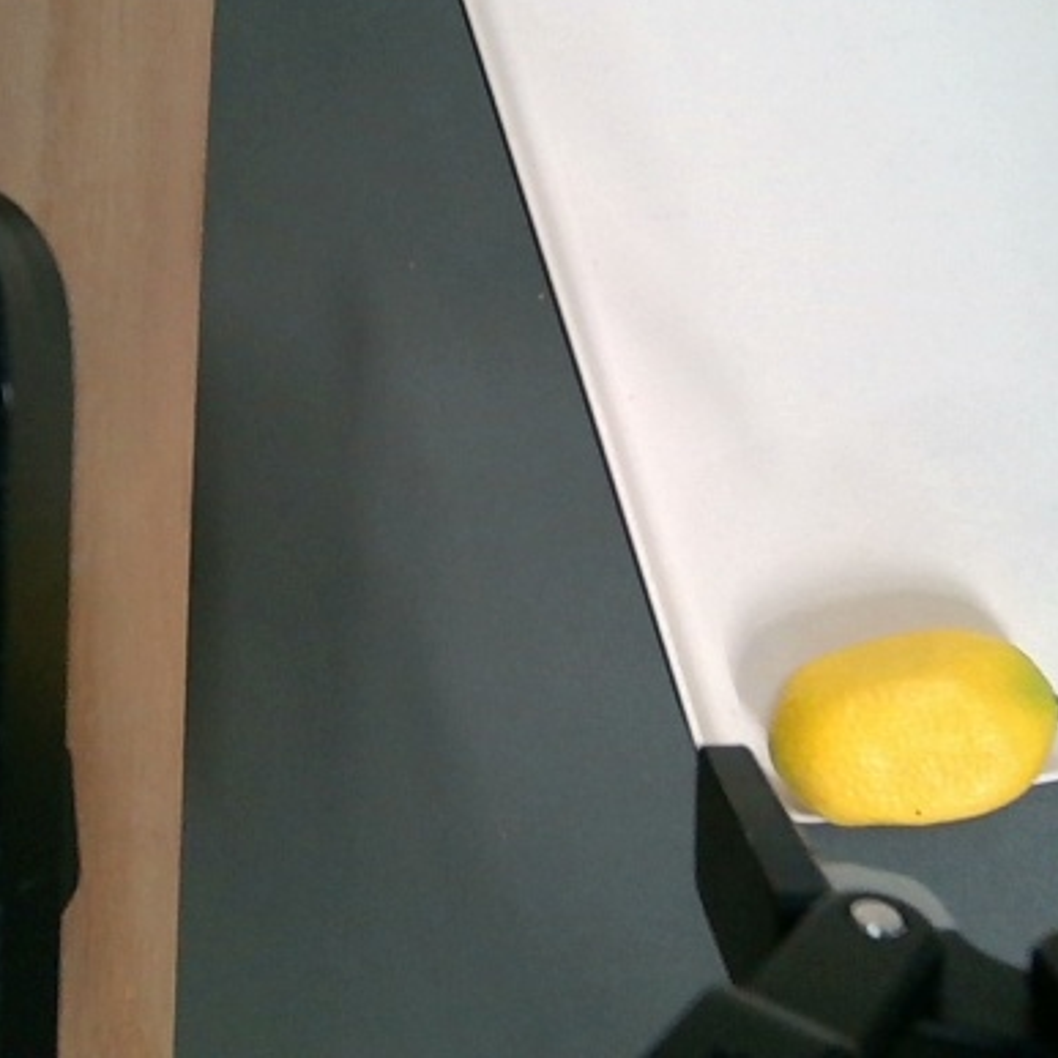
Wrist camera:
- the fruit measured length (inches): 3.1
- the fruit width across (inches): 2.1
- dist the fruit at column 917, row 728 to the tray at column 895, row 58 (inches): 7.9
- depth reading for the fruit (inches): 11.8
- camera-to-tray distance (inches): 12.7
